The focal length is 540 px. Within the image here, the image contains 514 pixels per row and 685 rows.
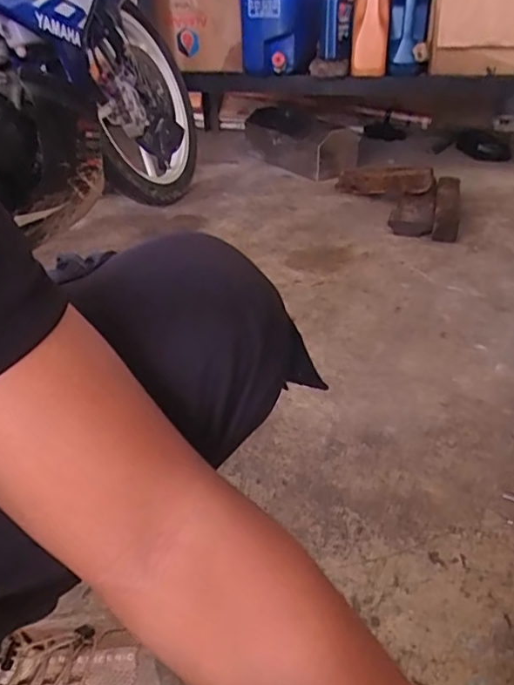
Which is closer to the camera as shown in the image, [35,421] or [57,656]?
[35,421]

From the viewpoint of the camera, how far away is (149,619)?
23.9 cm

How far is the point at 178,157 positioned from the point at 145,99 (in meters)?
0.20

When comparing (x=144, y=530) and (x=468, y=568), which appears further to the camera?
(x=468, y=568)

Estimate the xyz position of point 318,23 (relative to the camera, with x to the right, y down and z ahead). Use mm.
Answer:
(166, -853, 1482)

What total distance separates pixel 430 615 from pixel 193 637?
1.365 feet

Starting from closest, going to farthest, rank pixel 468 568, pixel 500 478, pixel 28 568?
pixel 28 568 → pixel 468 568 → pixel 500 478

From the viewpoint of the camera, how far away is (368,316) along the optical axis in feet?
3.38

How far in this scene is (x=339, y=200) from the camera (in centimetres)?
153.7

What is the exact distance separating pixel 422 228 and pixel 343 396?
0.62 metres

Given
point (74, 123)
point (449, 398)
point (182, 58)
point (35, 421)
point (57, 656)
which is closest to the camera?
point (35, 421)

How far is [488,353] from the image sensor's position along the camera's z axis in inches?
36.45

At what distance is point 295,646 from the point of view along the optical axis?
0.22 meters

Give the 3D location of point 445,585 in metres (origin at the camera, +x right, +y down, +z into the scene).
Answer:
(0.209, 0.269, 0.576)

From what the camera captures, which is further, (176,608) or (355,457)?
(355,457)

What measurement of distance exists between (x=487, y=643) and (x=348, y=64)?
1.41 meters

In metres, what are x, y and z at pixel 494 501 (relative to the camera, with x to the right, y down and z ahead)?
(0.302, 0.202, 0.663)

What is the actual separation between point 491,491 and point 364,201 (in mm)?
1006

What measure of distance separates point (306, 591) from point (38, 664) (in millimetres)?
353

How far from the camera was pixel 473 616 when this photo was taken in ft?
1.79

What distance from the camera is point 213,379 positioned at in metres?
0.28

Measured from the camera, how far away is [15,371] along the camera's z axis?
20.0 cm

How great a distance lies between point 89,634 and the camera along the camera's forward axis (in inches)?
19.29
